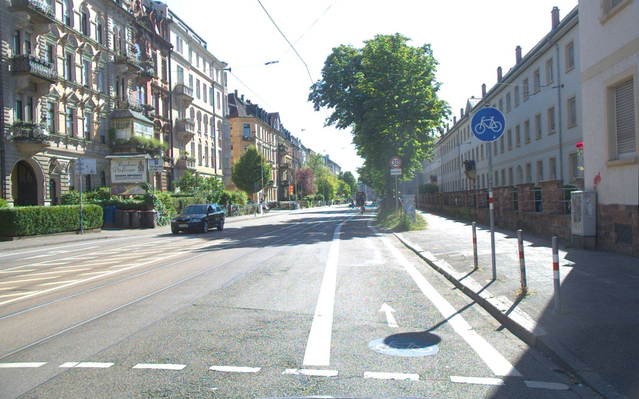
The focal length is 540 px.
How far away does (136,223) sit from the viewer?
3431 centimetres

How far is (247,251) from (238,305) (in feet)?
28.4

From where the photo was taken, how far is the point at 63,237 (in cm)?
2548

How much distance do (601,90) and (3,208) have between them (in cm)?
2758

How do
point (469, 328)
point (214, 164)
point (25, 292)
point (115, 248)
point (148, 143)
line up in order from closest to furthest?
1. point (469, 328)
2. point (25, 292)
3. point (115, 248)
4. point (148, 143)
5. point (214, 164)

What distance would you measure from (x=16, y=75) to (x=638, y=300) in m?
33.6

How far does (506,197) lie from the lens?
21.8 m

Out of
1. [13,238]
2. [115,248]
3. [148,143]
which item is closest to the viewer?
[115,248]

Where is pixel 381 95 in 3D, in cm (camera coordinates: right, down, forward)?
(324, -550, 3079)

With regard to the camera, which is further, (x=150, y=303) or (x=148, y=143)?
(x=148, y=143)

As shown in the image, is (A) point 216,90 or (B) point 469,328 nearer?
(B) point 469,328

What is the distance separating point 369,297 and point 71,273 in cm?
796

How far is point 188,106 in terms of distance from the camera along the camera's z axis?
59587mm

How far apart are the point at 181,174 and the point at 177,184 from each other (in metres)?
7.66

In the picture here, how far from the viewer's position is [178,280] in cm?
1095

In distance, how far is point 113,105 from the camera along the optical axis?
4290 cm

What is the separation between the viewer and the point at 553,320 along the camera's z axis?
6.44m

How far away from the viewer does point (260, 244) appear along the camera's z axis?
19301 mm

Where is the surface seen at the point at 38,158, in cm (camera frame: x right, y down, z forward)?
(-1770, -224, 3327)

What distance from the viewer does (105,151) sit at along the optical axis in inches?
1645

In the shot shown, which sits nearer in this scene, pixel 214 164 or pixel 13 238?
pixel 13 238

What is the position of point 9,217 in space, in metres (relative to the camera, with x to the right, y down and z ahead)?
(-13.67, 0.90, 23.28)

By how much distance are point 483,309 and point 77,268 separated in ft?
34.0
